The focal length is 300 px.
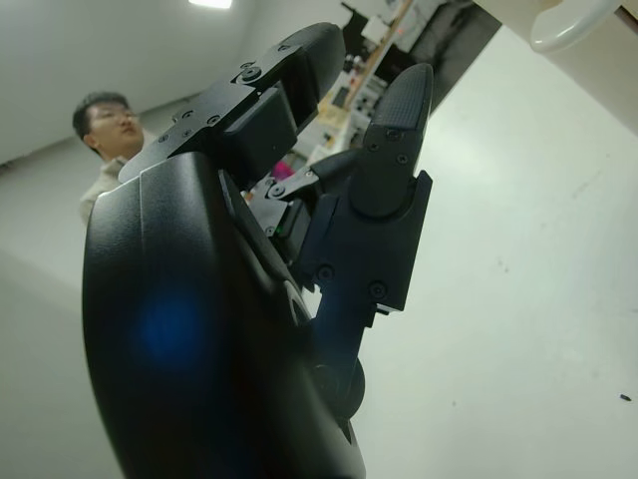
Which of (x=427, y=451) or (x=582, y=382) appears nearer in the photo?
(x=582, y=382)

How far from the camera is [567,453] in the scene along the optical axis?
115 mm

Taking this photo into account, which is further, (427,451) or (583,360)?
(427,451)

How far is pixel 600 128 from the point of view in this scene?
0.603 feet

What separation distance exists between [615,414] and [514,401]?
0.045m

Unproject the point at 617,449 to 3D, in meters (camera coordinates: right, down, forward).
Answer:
(0.112, 0.080, 0.101)

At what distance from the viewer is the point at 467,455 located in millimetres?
156

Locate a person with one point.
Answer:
(105,140)

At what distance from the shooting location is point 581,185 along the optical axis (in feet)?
0.582

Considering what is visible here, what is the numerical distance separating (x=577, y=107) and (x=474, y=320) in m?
0.173

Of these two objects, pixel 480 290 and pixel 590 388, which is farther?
pixel 480 290

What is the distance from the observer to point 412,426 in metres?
0.204

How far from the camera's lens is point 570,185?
18.5cm

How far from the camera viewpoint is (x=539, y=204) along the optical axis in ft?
0.660

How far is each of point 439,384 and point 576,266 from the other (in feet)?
0.363

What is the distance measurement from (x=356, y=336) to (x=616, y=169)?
19.1cm

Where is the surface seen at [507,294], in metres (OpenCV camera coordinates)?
(0.124, 0.040, 0.187)

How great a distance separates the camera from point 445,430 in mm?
178
